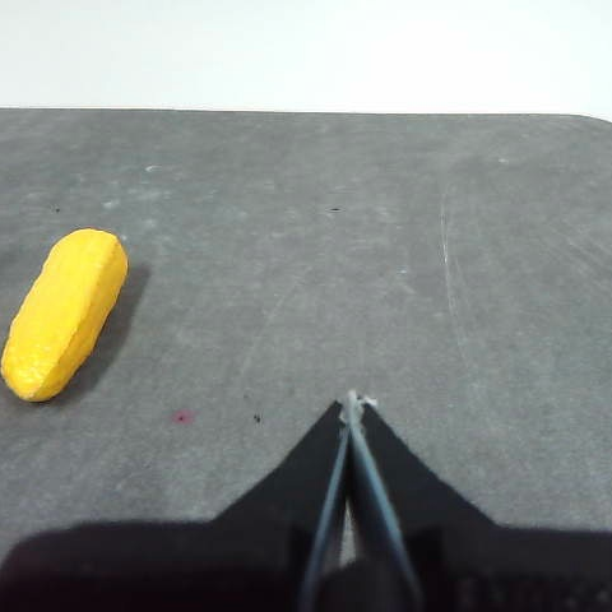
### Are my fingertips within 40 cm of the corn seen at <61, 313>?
Yes

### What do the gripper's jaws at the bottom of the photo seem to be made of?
Probably plastic or metal

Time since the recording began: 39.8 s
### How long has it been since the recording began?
39.8 s

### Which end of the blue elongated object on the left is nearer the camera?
It's yellow, not blue; the lower-left end

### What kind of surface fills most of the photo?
A scuffed grey tabletop

